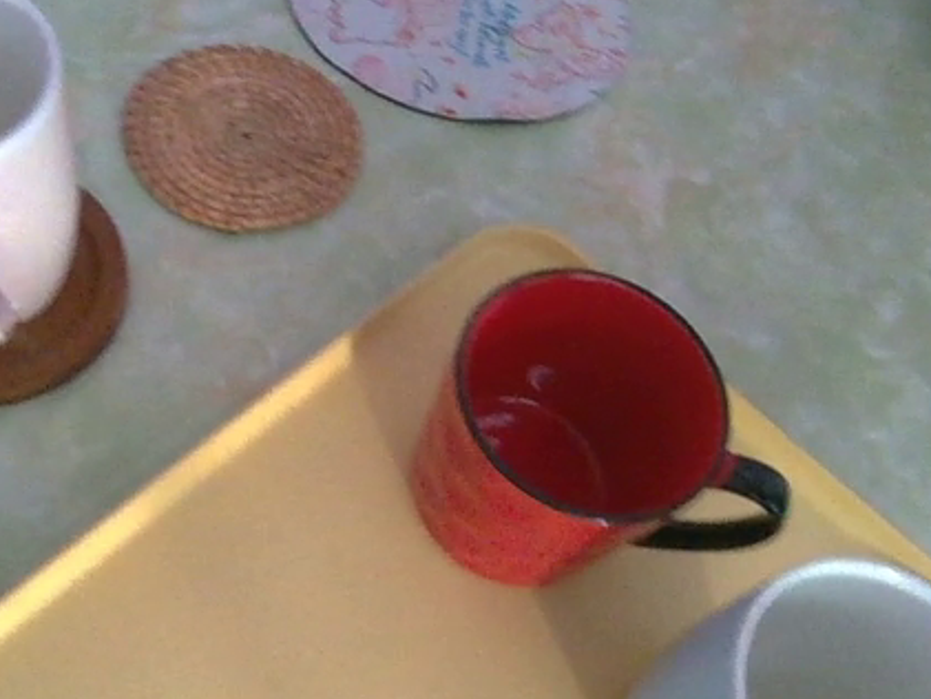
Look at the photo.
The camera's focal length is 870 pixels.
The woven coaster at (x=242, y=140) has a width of 4.2 inches.
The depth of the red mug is 13.6 inches.
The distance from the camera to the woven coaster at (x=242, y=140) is 15.3 inches.
